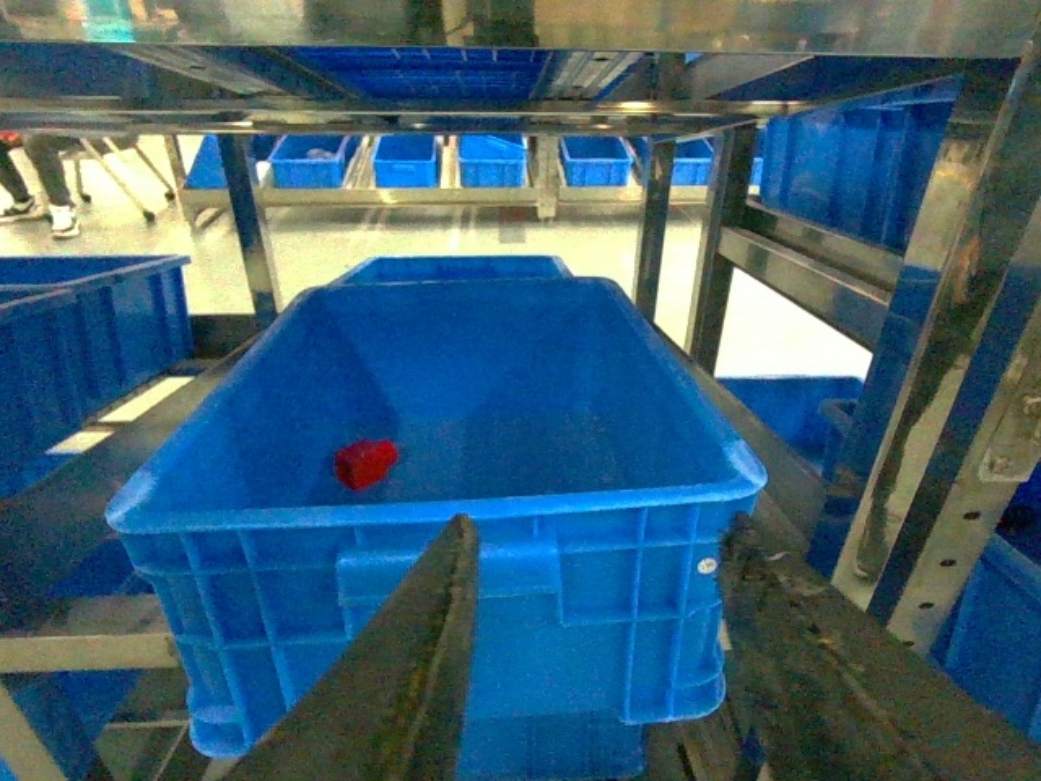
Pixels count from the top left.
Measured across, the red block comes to 6 centimeters.
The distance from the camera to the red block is 62 centimeters.
